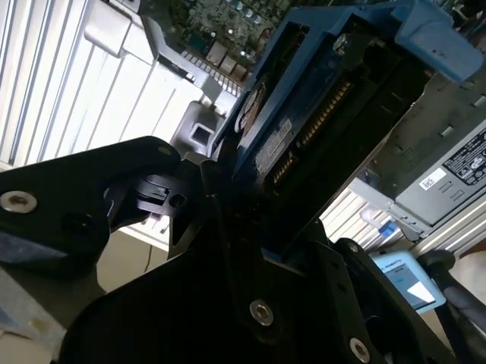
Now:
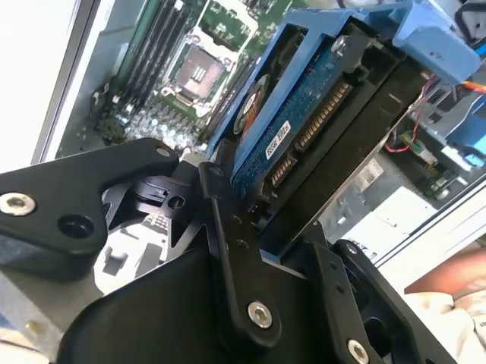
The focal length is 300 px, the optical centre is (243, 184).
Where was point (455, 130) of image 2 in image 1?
out of view
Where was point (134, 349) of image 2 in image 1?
on the gripper
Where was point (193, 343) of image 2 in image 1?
on the gripper
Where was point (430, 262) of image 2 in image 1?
out of view
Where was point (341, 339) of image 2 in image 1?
on the gripper
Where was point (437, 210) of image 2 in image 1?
out of view
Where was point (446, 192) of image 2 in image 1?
out of view
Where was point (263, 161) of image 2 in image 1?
moved
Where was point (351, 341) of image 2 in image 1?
on the gripper
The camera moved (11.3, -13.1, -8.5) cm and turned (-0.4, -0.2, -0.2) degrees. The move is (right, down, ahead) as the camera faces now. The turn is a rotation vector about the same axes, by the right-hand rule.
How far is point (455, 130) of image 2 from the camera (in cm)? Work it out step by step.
Same point in image 1: out of view, so can't triangulate
Depth ~ 33.3 cm
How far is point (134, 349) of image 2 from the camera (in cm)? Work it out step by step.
Same point in image 1: it moves with the camera, so can't triangulate
Depth ~ 5.4 cm
